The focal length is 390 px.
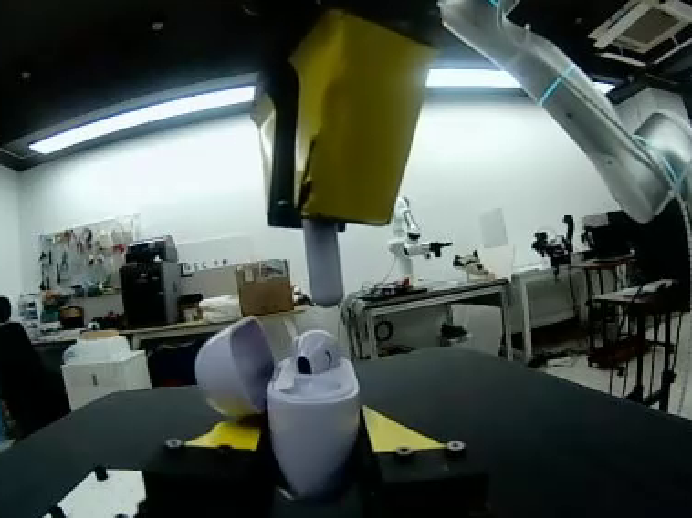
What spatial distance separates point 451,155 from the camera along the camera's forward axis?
3.341m

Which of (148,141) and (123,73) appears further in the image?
(148,141)

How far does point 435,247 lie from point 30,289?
3.738 m

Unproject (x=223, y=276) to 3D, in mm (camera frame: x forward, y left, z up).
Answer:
(2957, 970, -137)

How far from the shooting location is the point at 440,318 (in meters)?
3.154

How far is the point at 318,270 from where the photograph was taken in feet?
0.268

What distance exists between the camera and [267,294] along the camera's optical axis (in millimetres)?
2452

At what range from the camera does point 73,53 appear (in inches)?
97.77

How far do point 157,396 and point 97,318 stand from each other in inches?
116.80

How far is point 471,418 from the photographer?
1.143 feet

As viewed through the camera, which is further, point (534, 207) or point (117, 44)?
point (534, 207)

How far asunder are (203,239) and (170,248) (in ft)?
1.231

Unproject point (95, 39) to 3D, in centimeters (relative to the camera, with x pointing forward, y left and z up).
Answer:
(243.5, 214.4, 195.8)

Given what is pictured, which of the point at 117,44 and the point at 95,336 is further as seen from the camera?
the point at 117,44

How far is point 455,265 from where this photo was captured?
252.0cm

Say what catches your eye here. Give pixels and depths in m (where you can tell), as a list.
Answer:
- white earbud [327, 267]: 0.082 m
- lavender earbud case [313, 424]: 0.082 m
- lid [230, 367]

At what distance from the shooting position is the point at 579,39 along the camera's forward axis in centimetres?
302.8

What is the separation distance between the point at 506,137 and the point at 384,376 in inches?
137.74
